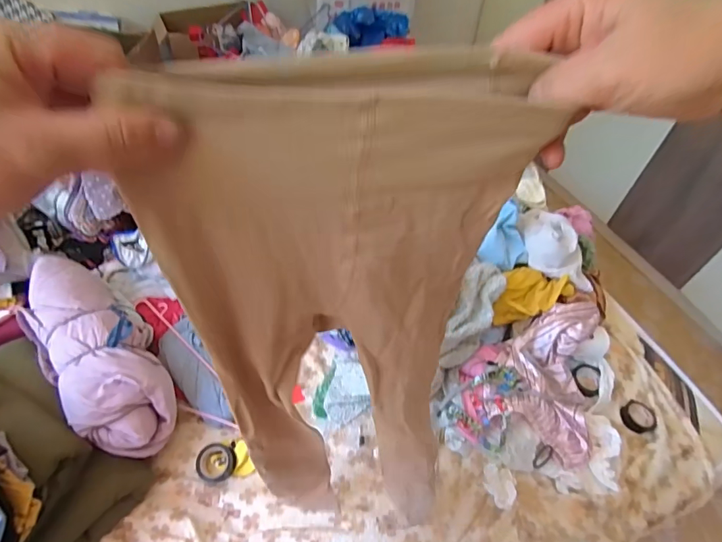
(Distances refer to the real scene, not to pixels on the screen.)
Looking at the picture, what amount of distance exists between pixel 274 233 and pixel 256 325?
0.086 m

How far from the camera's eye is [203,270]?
0.888 ft

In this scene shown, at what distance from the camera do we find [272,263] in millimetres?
280

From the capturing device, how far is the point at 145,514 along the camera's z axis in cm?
72.7

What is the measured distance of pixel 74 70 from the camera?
18.9 cm

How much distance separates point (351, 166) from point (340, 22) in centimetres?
146.4

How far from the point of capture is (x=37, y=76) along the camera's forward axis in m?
0.180

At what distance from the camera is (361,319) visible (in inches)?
13.48

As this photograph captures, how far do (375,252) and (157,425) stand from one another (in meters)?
0.674

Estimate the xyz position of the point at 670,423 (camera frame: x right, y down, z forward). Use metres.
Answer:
(0.640, 0.317, 0.913)

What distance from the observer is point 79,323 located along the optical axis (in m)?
0.795

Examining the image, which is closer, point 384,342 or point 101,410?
point 384,342

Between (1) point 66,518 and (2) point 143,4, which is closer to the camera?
(1) point 66,518

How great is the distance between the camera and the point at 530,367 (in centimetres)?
88.3

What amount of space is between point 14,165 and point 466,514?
841 mm

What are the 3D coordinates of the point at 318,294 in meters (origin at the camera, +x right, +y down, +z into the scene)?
(-0.032, 0.018, 0.325)

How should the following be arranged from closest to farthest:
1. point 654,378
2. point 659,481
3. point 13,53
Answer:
point 13,53 → point 659,481 → point 654,378

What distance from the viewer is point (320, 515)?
0.756 metres

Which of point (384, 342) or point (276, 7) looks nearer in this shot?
point (384, 342)

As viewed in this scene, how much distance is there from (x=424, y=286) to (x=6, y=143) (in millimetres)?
260

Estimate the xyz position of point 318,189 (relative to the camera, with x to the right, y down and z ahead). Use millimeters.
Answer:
(-25, -46, 251)

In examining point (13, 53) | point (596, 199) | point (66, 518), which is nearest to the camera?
point (13, 53)

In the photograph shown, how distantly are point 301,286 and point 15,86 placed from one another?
0.190m
